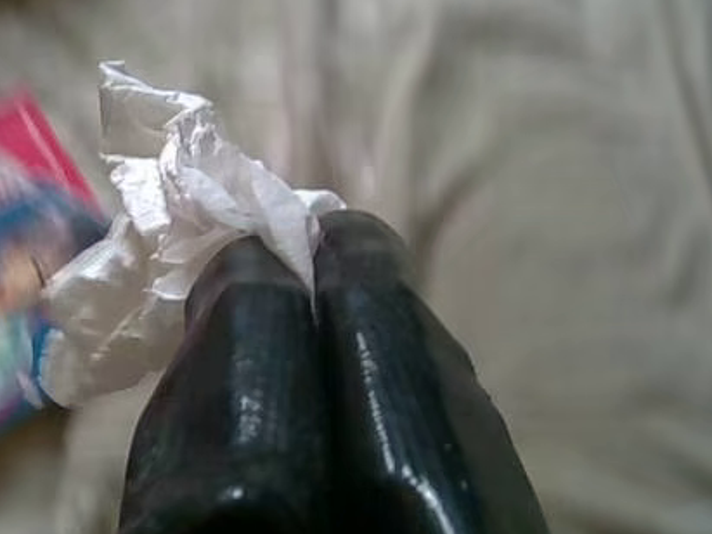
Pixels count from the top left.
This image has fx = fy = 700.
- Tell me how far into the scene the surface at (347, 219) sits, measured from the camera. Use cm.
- 9.1 cm
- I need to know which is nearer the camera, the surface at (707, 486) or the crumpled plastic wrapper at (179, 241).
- the crumpled plastic wrapper at (179, 241)
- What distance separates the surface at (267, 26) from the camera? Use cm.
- 37.9 cm
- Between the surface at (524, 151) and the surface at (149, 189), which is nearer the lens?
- the surface at (149, 189)
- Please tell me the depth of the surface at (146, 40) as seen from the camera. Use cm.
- 36.9 cm
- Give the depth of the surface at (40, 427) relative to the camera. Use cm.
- 28.3 cm
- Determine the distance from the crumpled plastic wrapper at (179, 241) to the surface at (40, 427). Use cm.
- 22.0 cm
